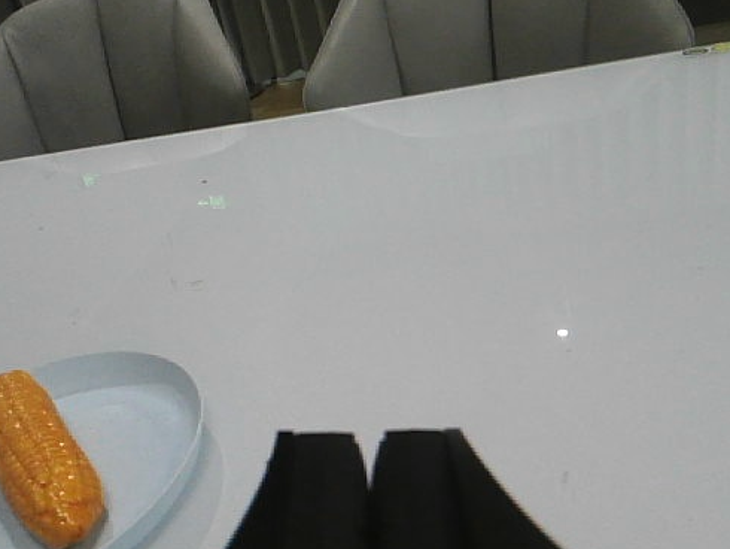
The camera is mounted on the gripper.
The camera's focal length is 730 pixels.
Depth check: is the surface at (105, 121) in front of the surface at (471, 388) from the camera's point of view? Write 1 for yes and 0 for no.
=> 0
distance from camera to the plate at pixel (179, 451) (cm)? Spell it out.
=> Thirty-nine centimetres.
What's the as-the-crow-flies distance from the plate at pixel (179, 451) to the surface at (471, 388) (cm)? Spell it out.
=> Sixteen centimetres.
